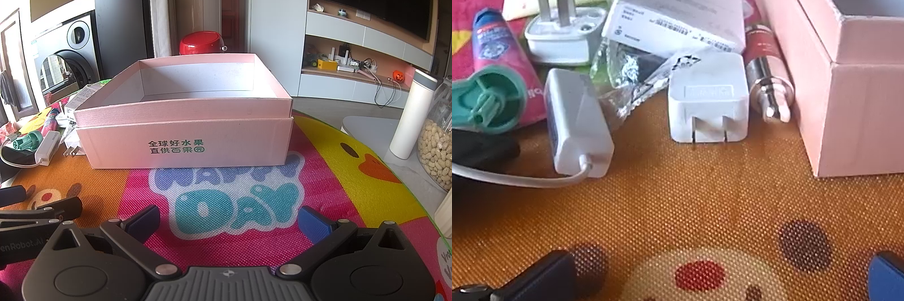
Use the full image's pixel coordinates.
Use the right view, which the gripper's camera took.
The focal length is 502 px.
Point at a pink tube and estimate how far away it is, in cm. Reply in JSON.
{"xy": [495, 44], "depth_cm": 25.7}
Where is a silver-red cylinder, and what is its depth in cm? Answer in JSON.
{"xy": [767, 74], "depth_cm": 22.5}
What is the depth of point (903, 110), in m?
0.180
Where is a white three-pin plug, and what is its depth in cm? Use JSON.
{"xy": [562, 31], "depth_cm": 26.1}
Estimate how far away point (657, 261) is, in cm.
16.3
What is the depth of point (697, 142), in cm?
21.2
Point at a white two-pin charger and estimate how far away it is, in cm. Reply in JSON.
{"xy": [709, 101], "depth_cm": 20.2}
